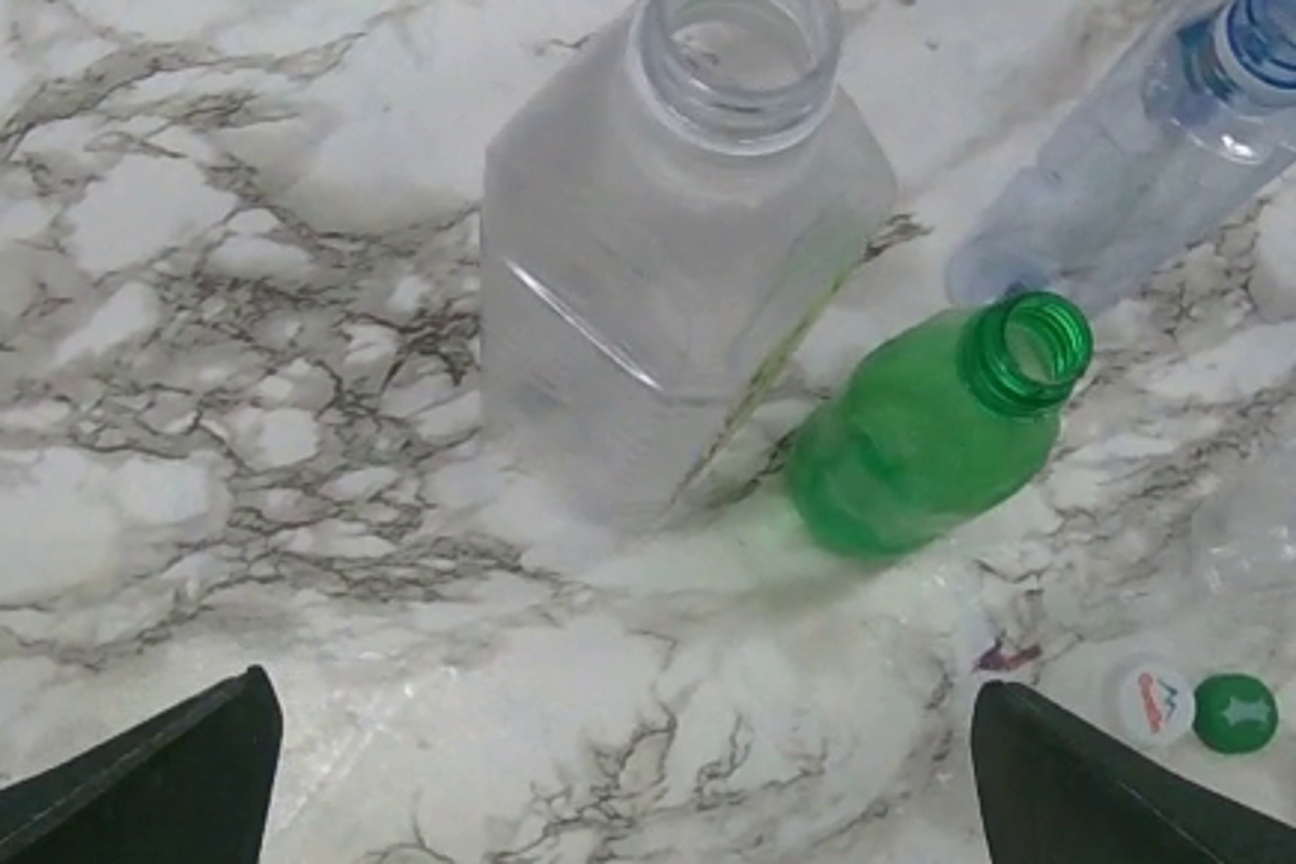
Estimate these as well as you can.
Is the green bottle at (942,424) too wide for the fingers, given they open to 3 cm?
yes
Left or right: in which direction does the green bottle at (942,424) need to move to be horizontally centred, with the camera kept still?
left
